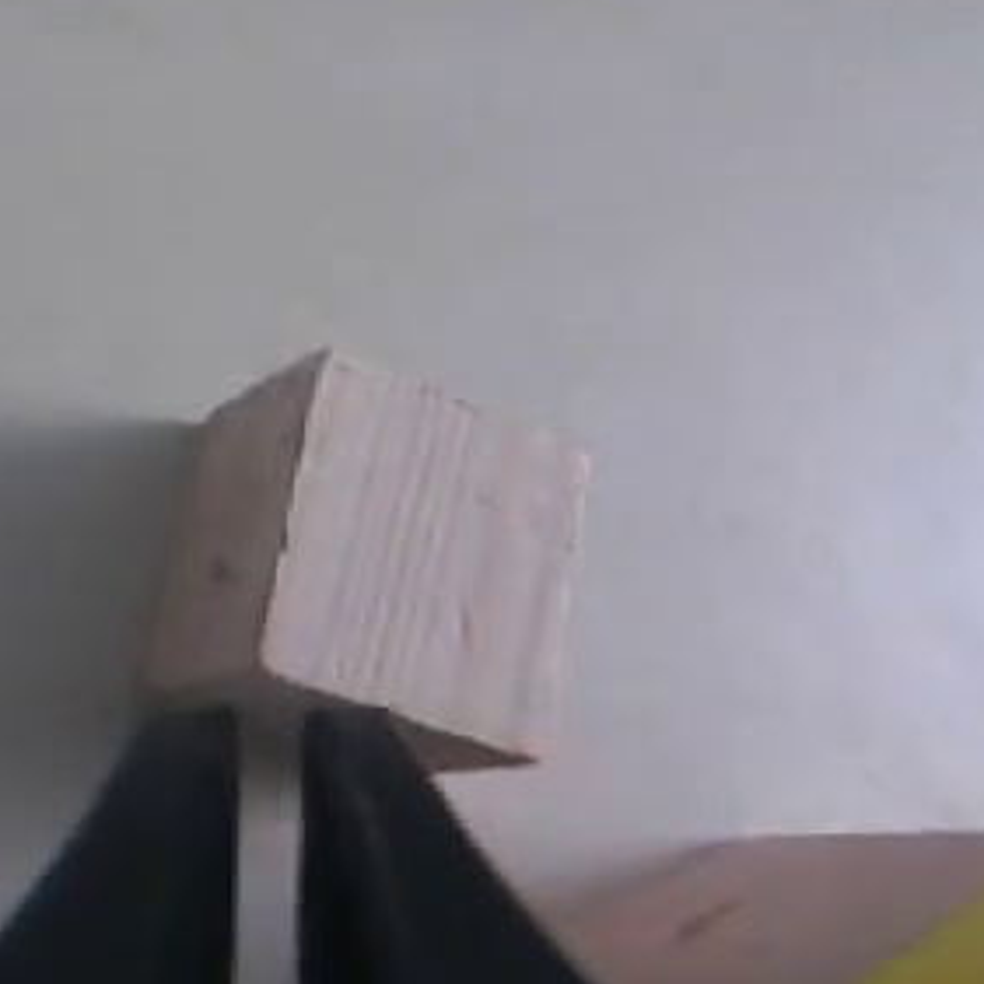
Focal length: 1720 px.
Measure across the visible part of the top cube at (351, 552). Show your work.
True span ≈ 6.4 cm
Endpoints: (184, 514), (566, 603)
Span in the image = √((566 − 184)² + (603 − 514)²) = 392 px
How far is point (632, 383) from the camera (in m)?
0.346
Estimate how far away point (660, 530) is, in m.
0.339
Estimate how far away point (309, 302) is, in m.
0.319
